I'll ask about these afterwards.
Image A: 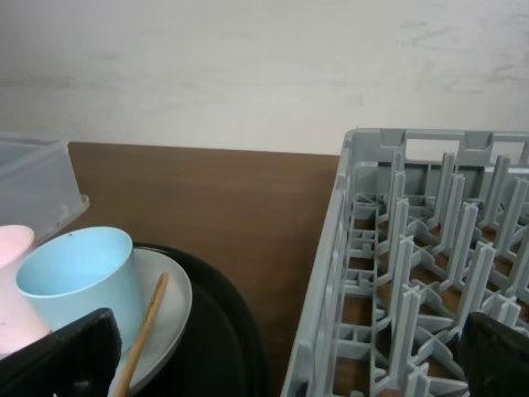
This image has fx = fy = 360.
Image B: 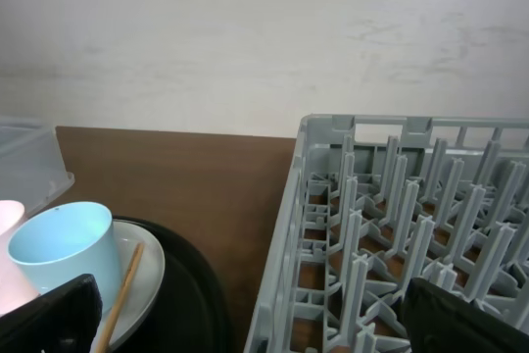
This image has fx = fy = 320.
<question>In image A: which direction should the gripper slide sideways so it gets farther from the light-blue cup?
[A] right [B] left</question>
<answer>[A] right</answer>
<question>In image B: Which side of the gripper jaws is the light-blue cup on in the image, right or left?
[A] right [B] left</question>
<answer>[B] left</answer>
